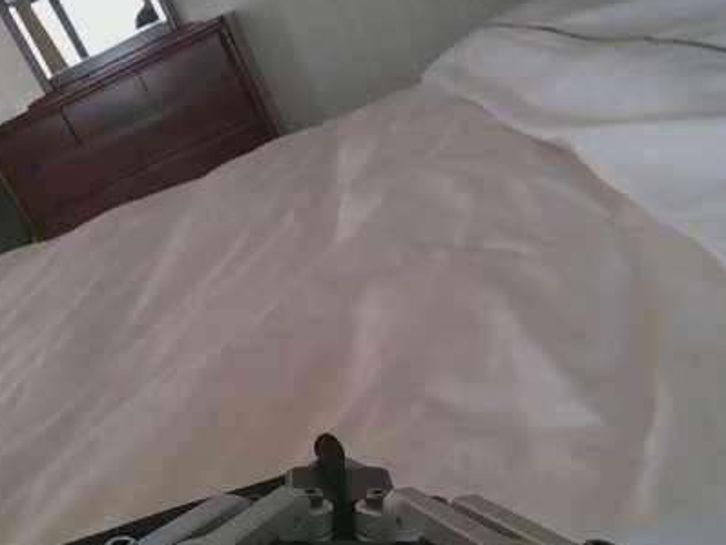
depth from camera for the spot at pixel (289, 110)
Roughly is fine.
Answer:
321 centimetres
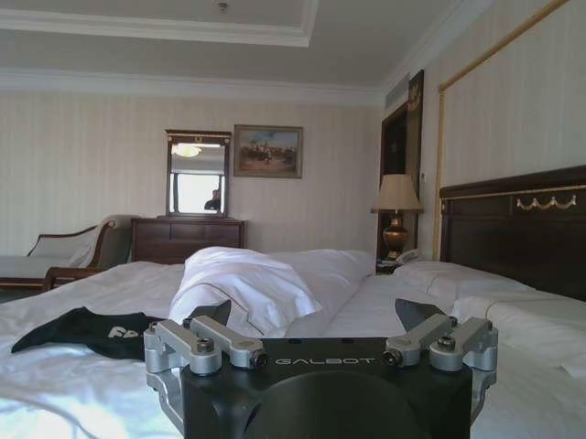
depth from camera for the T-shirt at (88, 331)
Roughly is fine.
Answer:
90 centimetres
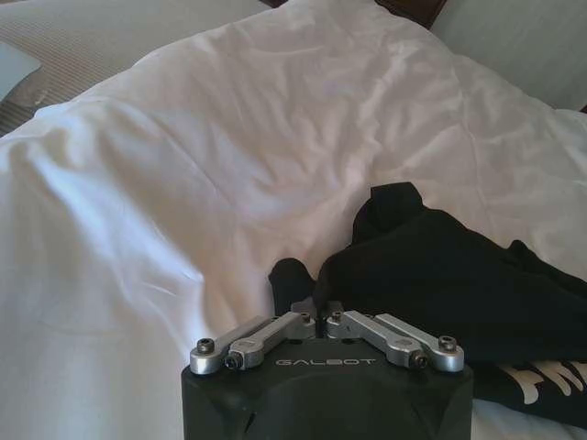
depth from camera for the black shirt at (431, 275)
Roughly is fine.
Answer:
32 centimetres
